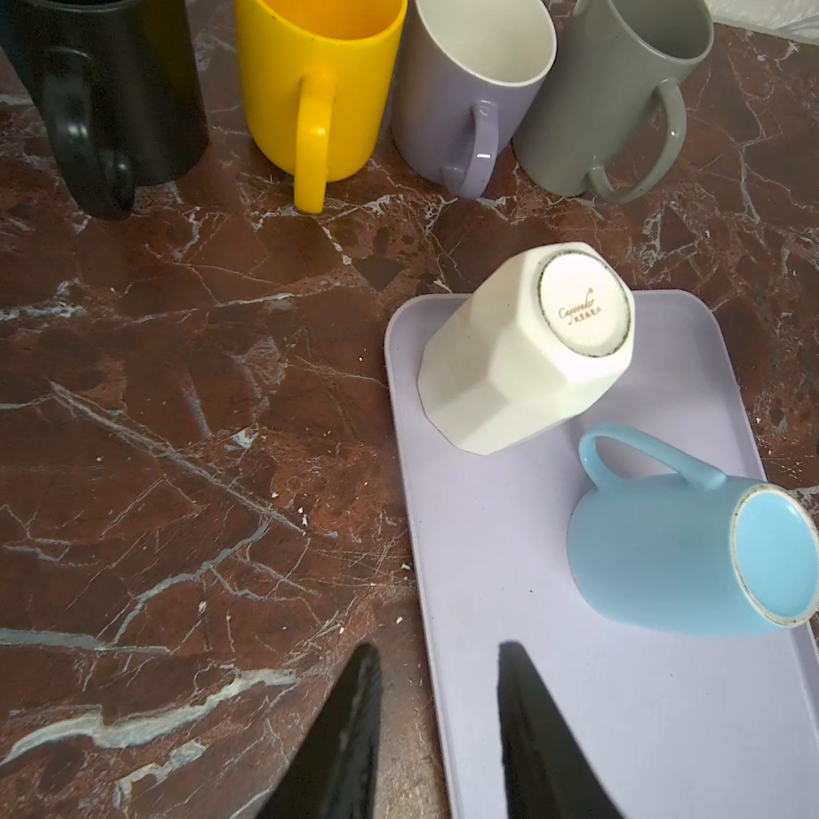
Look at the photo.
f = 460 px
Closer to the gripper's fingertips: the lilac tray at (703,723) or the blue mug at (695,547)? the blue mug
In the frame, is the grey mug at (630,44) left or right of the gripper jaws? right
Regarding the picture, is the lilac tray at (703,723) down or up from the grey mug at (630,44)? down
